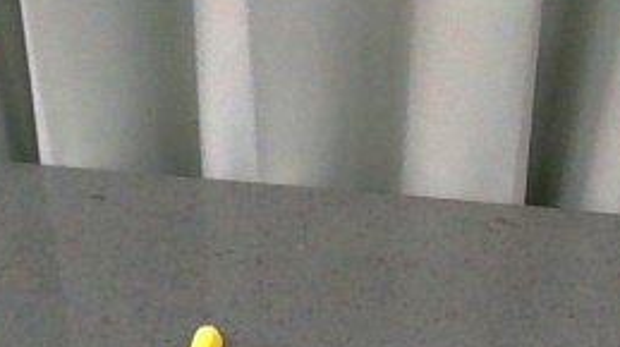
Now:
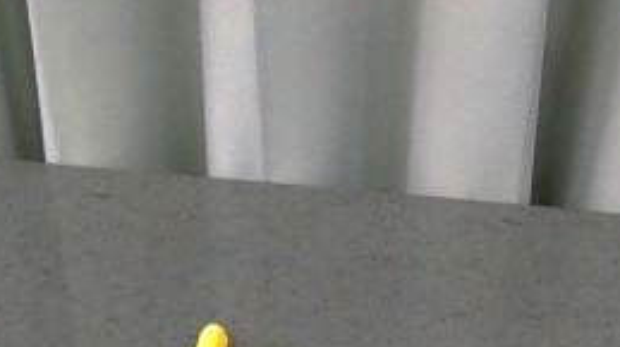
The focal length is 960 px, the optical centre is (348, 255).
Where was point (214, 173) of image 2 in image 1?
[208, 174]
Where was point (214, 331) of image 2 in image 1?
[208, 332]
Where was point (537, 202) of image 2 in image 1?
[532, 201]
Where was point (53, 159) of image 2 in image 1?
[48, 160]
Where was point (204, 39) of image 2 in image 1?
[198, 40]
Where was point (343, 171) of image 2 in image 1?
[338, 171]
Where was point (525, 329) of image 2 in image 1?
[519, 329]
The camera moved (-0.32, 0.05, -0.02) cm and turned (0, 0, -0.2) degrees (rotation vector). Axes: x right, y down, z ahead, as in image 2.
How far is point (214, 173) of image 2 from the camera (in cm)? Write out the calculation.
In image 1: (208, 174)
Lens distortion: small
Without the rotation = (208, 174) rotated by (0, 0, 0.2) degrees = (208, 174)
Parallax in x = 208 − 214 = -6 px, too small to triangulate
Depth by eye ≈ 71.1 cm
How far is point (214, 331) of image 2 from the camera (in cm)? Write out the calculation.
In image 1: (208, 332)
Lens distortion: small
Without the rotation = (208, 332) rotated by (0, 0, 0.2) degrees = (208, 332)
Parallax in x = 208 − 214 = -6 px, too small to triangulate
Depth by eye ≈ 50.8 cm
